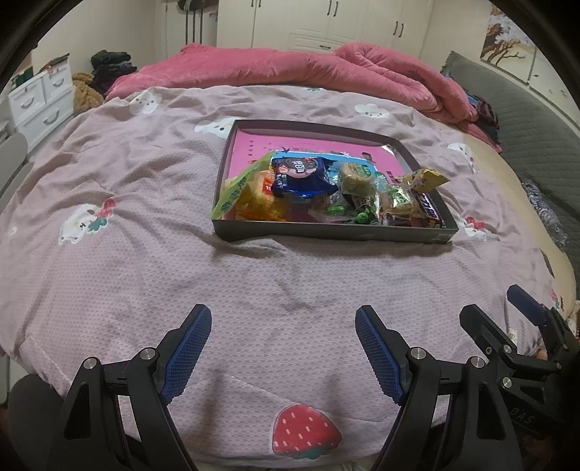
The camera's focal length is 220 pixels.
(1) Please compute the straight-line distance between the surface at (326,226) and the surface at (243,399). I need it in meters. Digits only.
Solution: 0.166
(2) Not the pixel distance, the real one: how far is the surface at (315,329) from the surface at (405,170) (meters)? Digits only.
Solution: 0.314
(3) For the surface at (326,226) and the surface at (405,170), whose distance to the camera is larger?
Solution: surface at (405,170)
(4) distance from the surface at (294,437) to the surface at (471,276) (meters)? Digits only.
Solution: 0.277
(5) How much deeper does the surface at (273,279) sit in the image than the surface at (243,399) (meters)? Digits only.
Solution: 0.057
